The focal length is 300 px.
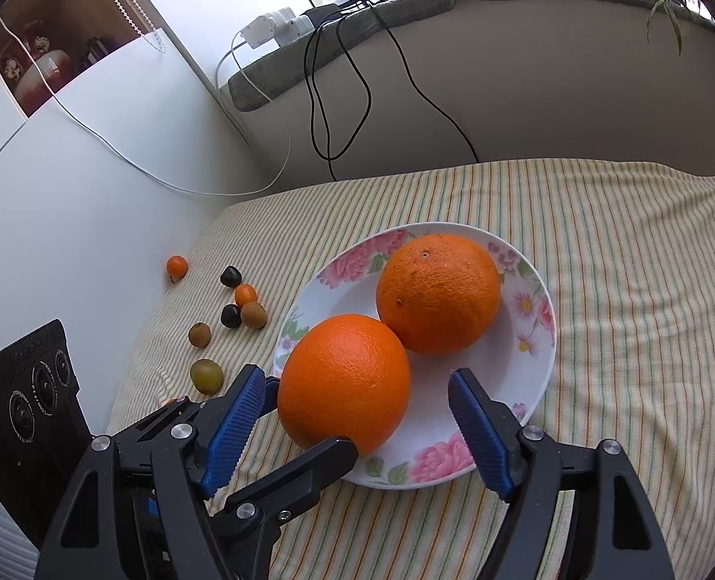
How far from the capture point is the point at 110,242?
1.116 ft

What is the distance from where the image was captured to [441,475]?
0.382ft

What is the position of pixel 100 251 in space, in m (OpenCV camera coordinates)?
(-0.381, -0.058, 0.326)

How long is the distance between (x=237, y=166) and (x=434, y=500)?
24.24 inches

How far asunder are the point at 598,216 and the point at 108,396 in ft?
2.132

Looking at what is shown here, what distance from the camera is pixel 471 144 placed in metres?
0.401

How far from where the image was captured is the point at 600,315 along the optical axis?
5.95 inches

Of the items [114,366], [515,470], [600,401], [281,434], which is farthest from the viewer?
[114,366]

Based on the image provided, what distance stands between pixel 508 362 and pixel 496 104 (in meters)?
0.364

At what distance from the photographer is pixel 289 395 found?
0.415ft

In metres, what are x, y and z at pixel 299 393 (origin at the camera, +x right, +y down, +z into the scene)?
(-0.025, 0.045, 0.124)

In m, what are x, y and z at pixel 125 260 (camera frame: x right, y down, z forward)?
(-0.359, -0.046, 0.365)

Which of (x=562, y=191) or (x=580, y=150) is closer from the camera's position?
(x=562, y=191)

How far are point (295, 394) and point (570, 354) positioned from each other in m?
0.161

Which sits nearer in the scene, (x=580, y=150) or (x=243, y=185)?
(x=580, y=150)

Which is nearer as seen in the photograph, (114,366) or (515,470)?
(515,470)

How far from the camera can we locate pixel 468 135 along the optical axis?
1.280 feet

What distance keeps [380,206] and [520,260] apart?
0.576 feet

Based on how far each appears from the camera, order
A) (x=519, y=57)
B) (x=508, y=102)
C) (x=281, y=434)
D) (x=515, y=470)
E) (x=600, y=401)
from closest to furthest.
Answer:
(x=515, y=470)
(x=600, y=401)
(x=281, y=434)
(x=519, y=57)
(x=508, y=102)

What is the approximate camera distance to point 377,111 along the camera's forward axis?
39.7 cm

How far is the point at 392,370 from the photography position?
0.127 m

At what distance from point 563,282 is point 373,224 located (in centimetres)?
18.8

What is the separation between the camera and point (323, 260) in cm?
29.9
